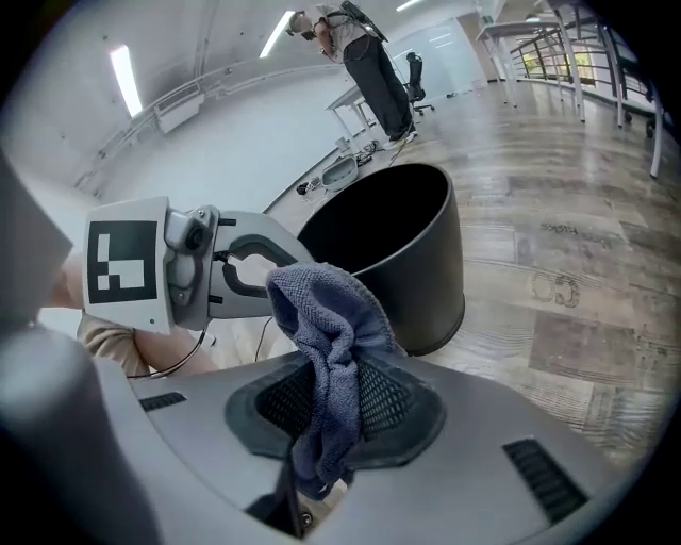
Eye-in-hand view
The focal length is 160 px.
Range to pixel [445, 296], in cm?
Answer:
16.4cm
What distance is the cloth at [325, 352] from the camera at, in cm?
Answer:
8.9cm
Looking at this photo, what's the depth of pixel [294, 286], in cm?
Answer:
9.1cm
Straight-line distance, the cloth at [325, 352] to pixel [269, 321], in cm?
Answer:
60.2cm
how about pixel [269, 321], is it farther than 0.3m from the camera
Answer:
yes
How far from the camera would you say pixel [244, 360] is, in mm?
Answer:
549mm
